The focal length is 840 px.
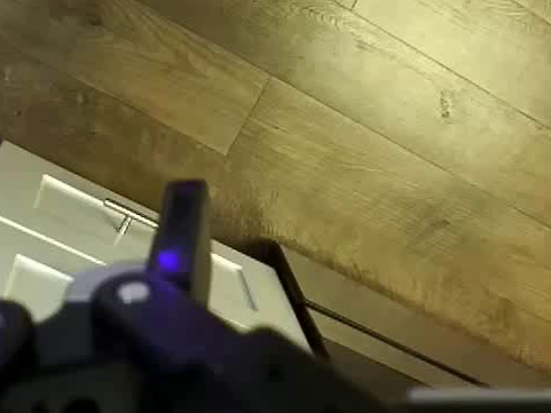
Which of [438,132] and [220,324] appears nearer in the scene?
[220,324]

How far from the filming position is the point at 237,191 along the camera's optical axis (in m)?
1.518

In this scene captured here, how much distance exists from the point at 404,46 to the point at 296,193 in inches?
12.98

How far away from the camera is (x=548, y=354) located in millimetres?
1711

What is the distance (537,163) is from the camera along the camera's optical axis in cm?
157.9

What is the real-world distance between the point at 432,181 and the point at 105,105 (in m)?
0.608

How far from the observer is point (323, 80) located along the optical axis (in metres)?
1.464

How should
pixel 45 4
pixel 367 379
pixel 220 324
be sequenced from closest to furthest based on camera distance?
pixel 220 324 → pixel 367 379 → pixel 45 4

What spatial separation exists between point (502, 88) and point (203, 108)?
546 millimetres

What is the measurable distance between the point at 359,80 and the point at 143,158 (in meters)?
0.402

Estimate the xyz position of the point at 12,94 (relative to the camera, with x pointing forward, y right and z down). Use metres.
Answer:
(1.370, -0.432, -0.185)

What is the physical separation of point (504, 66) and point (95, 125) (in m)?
0.735

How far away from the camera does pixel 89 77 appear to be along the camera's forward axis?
1.392m

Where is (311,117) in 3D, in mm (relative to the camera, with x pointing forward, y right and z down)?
(1485, 63, -160)

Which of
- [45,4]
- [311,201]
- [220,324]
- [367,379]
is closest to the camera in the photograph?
[220,324]

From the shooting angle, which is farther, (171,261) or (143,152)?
(143,152)

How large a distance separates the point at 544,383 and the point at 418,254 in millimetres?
375

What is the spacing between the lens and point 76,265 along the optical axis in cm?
100.8

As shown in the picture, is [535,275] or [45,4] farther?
[535,275]

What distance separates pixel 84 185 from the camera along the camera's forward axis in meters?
1.364

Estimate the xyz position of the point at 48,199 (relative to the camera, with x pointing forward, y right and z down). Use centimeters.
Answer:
(118.3, -31.7, -1.1)

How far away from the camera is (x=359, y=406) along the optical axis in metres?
0.089

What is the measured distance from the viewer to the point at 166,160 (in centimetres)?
147.5
